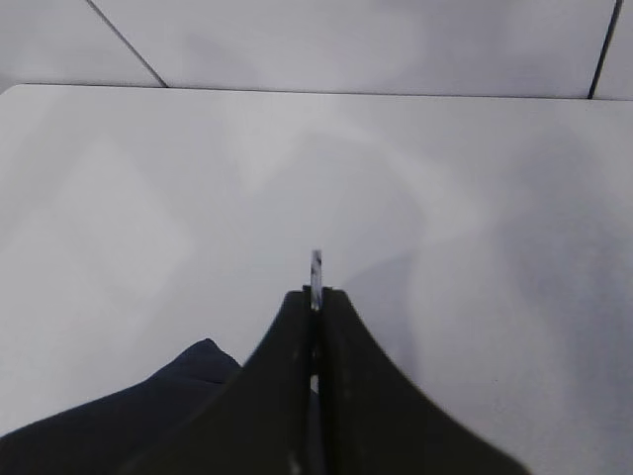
(1) Can you tell if point 141,136 is closer to the camera than point 586,282?
[A] No
[B] Yes
Solution: A
(2) Distance of point 553,401 from the lens?
[A] 0.293m
[B] 0.141m
[C] 0.609m
[D] 1.263m
Solution: A
(3) Range to point 331,356?
[A] 0.087m
[B] 0.055m
Solution: A
(4) Which is closer: point 263,429, point 412,127?
[A] point 412,127
[B] point 263,429
Solution: B
(5) What is the depth value of point 467,69?
[A] 0.376m
[B] 0.743m
Solution: A
(6) Not the pixel distance, the real one: how far is point 467,69 from point 412,127?
[A] 0.033m
[B] 0.059m
[C] 0.019m
[D] 0.105m
Solution: B
(7) How far do you reckon point 141,136 is from point 263,429?
[A] 0.825m
[B] 0.481m
Solution: B
